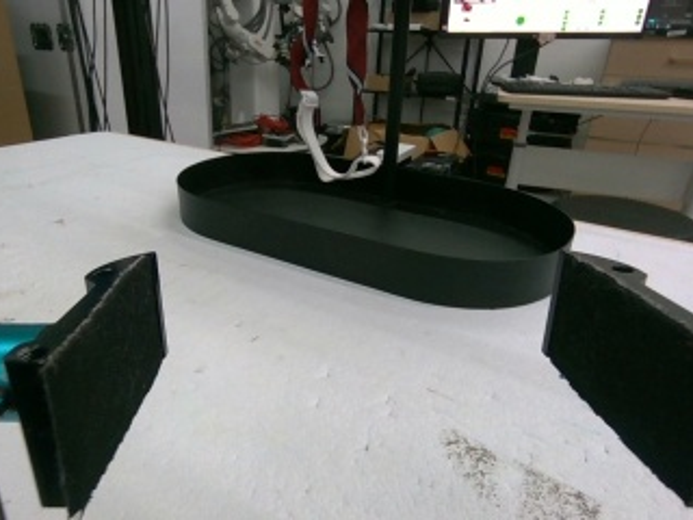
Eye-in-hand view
farther from lens, point column 258, row 191 or point column 555, row 72: point column 555, row 72
point column 587, row 72 distance from viewpoint: 9.2 feet
closer one (point column 600, row 336, point column 70, row 356): point column 70, row 356
